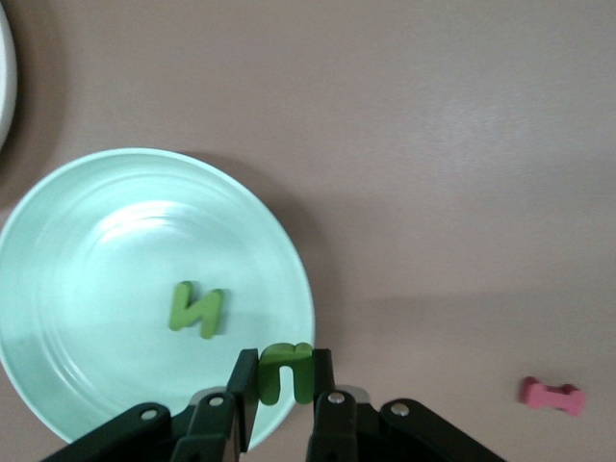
For the green letter at (303, 375) versus pixel (162, 385), the deeper object is pixel (162, 385).
Pixel (507, 89) appears at a camera distance of 21 cm.
The distance separating pixel (507, 89) and the green letter at (303, 375) is roughly 19 cm.
The camera sees pixel (483, 403) at a depth of 24 cm.
Pixel (73, 366) sits 25 cm from the camera.
The distance between the camera and pixel (392, 18) comes out to 21 cm.
The distance separating pixel (392, 18) and pixel (162, 385) is roughly 27 cm.
